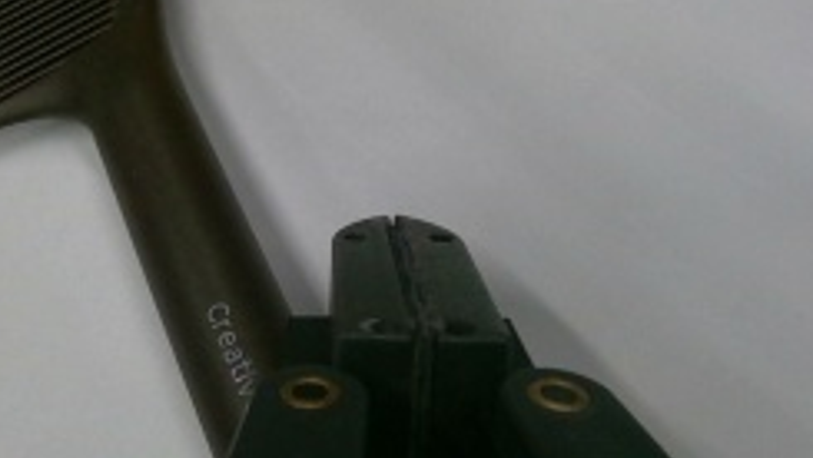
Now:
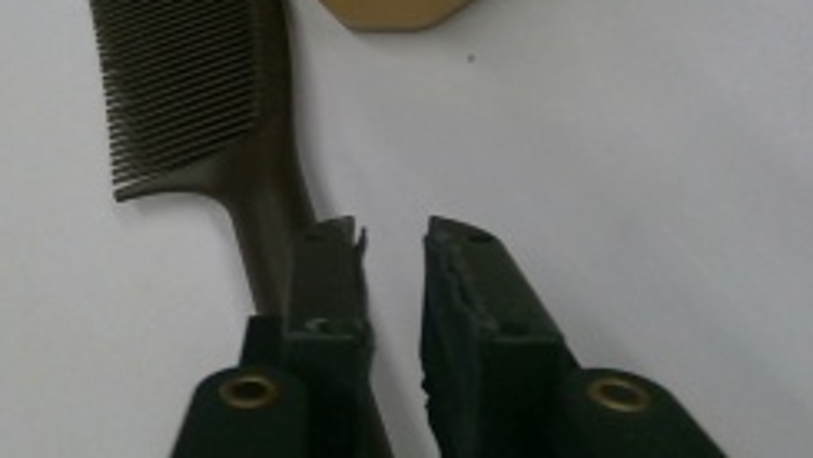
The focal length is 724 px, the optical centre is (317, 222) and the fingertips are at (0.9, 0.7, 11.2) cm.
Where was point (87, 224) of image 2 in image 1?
out of view
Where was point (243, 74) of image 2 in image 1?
out of view
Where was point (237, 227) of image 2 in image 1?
[101, 147]
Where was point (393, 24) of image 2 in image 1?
out of view
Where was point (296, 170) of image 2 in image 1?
[172, 74]
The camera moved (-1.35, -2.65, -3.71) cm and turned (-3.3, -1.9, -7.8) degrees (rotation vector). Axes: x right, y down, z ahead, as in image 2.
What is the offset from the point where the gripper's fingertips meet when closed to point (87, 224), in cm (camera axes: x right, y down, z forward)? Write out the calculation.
In image 1: out of view, so can't triangulate
Depth by eye ≈ 17.8 cm
Right of the camera = (x − centre x) × depth / focal length = (87 − 317) × 17.8 / 724 = -5.7 cm
Down from the camera = (y − centre y) × depth / focal length = (224 − 222) × 17.8 / 724 = 0.0 cm
Offset = (right, down, depth) − fingertips = (-5.7, 0.0, 17.8) − (0.9, 0.7, 11.2) = (-6.6, -0.7, 6.6) cm
Between the fingers? no
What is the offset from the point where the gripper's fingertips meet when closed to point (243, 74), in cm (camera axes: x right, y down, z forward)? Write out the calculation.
In image 1: out of view, so can't triangulate
Depth by eye ≈ 18.2 cm
Right of the camera = (x − centre x) × depth / focal length = (243 − 317) × 18.2 / 724 = -1.9 cm
Down from the camera = (y − centre y) × depth / focal length = (74 − 222) × 18.2 / 724 = -3.7 cm
Offset = (right, down, depth) − fingertips = (-1.9, -3.7, 18.2) − (0.9, 0.7, 11.2) = (-2.8, -4.4, 7.0) cm
Between the fingers? no
